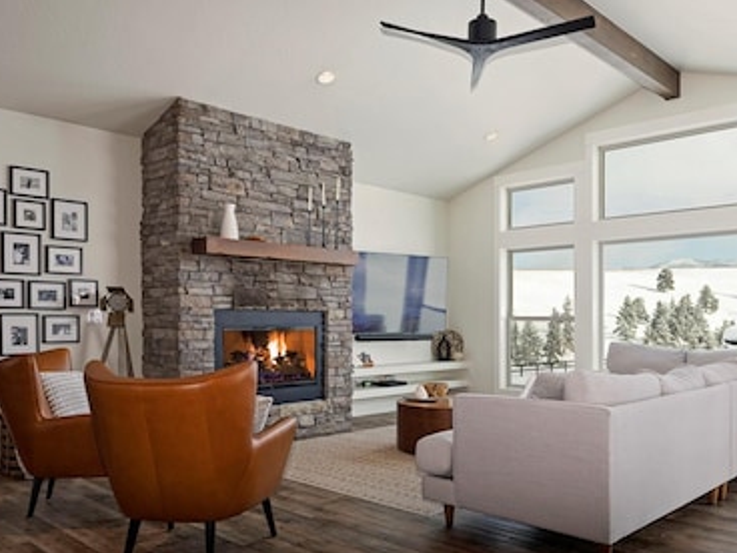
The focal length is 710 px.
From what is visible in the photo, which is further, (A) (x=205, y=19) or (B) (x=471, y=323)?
(B) (x=471, y=323)

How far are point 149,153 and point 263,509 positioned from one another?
3.53 m

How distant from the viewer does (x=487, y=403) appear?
3.51 meters

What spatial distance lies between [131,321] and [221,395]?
136 inches

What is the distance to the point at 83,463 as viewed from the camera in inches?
158

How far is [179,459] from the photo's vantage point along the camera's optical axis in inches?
119

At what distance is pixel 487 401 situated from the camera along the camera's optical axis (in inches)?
139

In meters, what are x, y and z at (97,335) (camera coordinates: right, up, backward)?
(-2.25, -0.50, -5.97)

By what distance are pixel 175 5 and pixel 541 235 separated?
4.85m

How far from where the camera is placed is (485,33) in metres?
4.06

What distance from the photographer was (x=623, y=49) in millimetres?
5892

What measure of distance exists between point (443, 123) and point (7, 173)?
393 centimetres

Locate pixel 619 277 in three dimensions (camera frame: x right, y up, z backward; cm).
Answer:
(272, -2, -766)

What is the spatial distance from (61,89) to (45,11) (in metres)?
0.89

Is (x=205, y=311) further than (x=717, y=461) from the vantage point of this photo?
Yes

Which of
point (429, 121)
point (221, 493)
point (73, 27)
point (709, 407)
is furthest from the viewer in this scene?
point (429, 121)

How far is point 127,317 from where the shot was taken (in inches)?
242

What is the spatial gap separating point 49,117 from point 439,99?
3352mm

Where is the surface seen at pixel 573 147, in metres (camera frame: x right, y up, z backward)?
(2.27, 1.42, -7.92)

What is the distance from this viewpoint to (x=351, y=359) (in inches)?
283

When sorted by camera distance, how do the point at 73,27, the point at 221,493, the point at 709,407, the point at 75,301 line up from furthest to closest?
the point at 75,301 → the point at 73,27 → the point at 709,407 → the point at 221,493

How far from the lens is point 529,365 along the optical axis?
8.51m

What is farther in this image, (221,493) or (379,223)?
(379,223)
